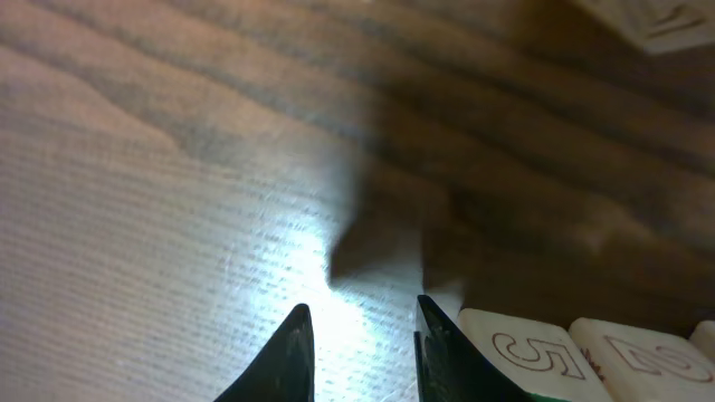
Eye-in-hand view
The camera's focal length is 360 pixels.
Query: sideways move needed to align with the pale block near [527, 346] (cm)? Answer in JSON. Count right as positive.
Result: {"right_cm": 4.4}
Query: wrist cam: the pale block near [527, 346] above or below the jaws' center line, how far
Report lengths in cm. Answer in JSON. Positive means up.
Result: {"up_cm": -0.1}
